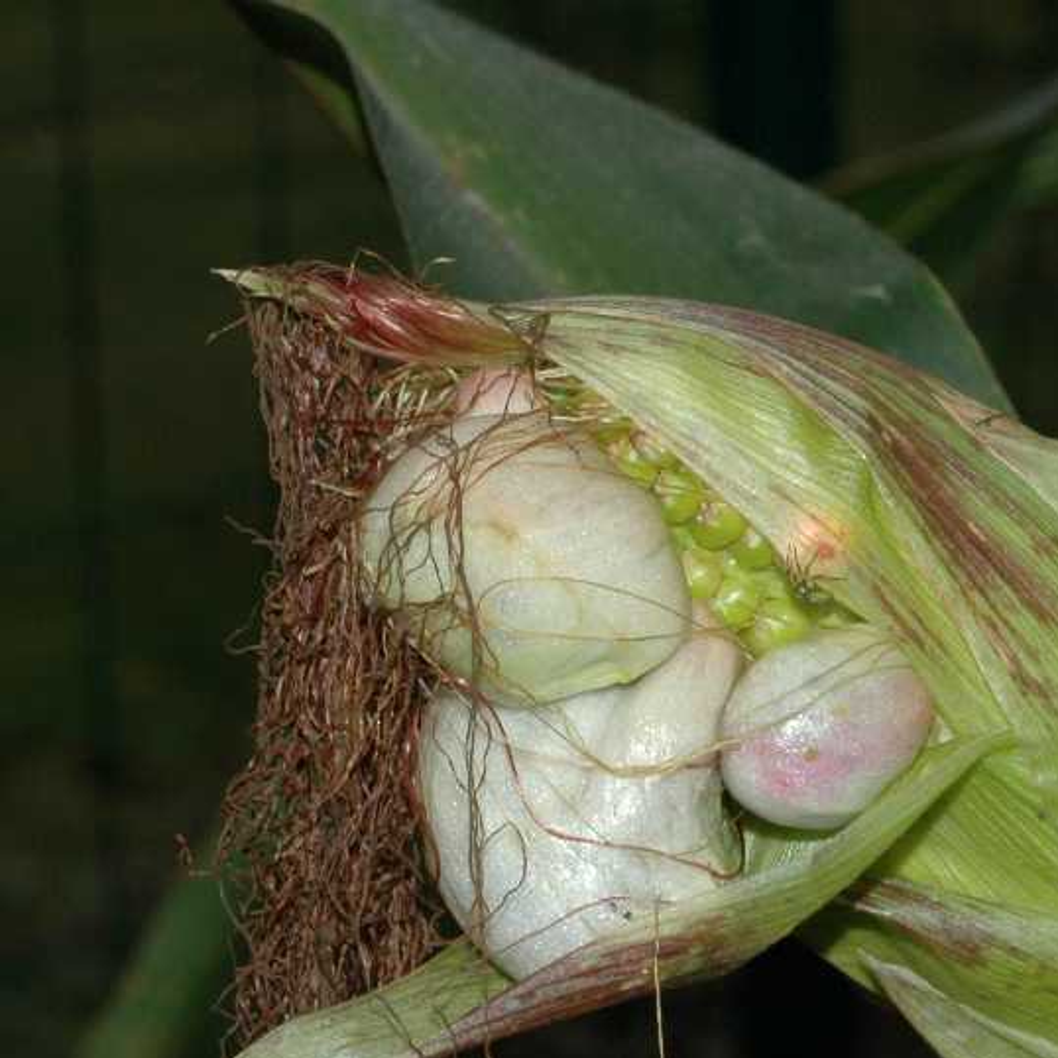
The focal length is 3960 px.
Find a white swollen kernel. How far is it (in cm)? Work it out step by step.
Pixel: (579, 807)
Edges: (443, 893), (738, 667)
Size in the image = sqrt((738 - 443)^2 + (893 - 667)^2) = 372 px
Physical size ≈ 4.1 cm
Distance from the camera = focal length * physical size / size in the image = 3960 * 4.1 / 372 = 43.6 cm
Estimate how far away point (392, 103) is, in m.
0.604
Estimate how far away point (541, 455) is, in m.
0.438
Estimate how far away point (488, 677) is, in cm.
44.2
